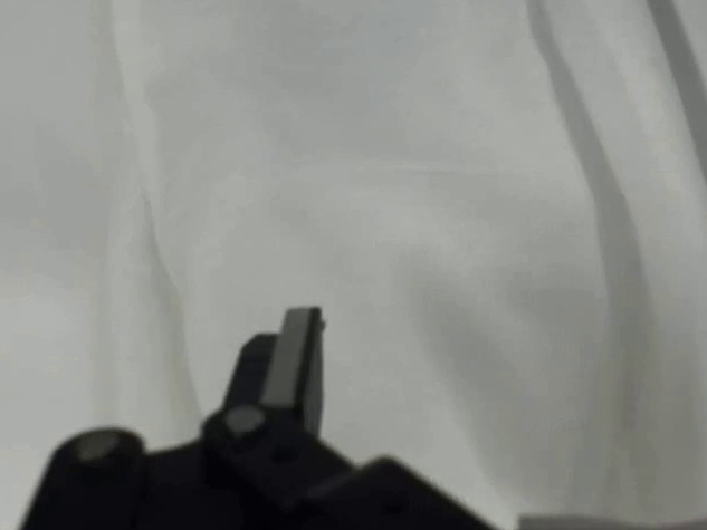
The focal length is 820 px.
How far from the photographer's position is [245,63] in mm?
224

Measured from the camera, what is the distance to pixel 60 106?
1.018ft

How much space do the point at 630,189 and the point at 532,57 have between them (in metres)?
0.04

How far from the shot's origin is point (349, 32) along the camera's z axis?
0.711ft

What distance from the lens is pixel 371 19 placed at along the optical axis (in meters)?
0.22

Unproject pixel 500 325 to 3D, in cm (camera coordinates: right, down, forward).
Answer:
(3.3, 1.3, 18.1)

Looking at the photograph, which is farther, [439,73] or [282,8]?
[282,8]

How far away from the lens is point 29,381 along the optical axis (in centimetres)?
31.6

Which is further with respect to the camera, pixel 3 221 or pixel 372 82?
pixel 3 221

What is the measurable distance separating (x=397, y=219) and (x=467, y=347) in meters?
0.03

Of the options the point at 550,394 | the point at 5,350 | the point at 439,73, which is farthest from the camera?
the point at 5,350

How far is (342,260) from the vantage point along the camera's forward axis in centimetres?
19.5

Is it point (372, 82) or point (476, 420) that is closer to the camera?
point (476, 420)

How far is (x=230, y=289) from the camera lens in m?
0.20

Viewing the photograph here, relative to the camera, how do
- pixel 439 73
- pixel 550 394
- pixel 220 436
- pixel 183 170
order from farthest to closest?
pixel 183 170
pixel 439 73
pixel 550 394
pixel 220 436

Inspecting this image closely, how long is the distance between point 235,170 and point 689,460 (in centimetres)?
12.9

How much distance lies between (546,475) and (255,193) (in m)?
0.10

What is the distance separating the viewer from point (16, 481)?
0.32 m

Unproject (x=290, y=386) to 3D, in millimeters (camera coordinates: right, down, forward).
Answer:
(-10, 19, 128)

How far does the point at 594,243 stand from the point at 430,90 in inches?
2.17

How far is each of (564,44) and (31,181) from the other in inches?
8.41

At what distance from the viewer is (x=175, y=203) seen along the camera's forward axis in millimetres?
224

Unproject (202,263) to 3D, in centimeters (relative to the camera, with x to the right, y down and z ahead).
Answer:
(-3.8, 0.0, 20.8)
